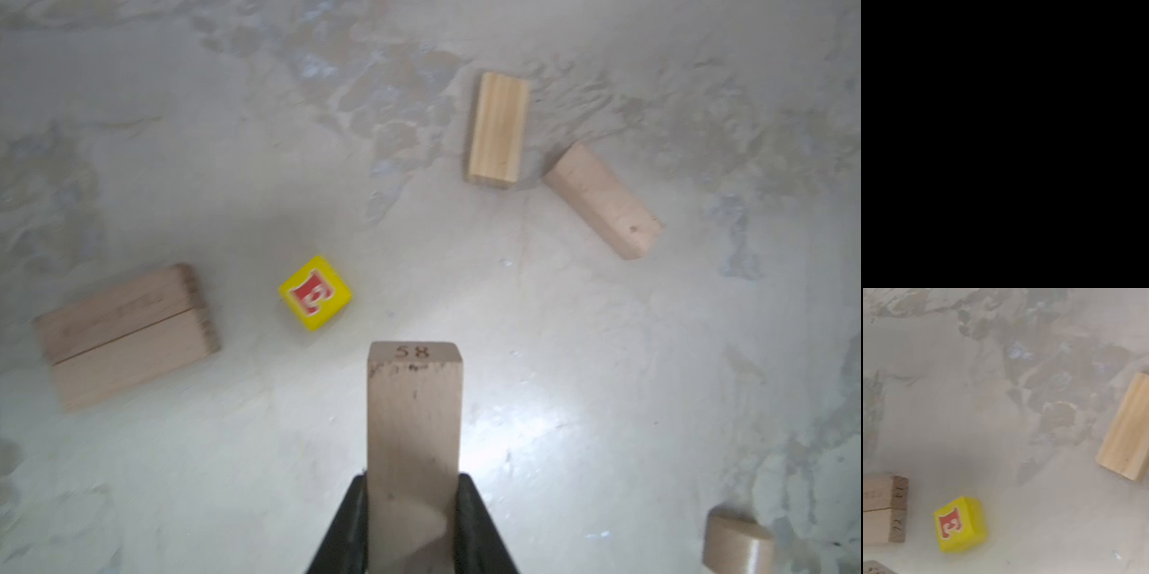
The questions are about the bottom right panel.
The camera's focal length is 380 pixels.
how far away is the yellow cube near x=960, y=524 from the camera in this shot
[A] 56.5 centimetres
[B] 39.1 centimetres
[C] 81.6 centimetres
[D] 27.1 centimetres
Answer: D
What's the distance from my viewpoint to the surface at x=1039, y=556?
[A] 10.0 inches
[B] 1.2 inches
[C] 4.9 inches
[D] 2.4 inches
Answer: A
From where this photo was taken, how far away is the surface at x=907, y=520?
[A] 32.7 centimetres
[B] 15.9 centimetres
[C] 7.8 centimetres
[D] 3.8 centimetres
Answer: A
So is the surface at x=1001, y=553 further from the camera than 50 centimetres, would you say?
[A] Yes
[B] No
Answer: B
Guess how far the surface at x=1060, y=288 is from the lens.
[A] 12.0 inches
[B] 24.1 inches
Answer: A
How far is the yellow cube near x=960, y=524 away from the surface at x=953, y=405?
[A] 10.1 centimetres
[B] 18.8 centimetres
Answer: A
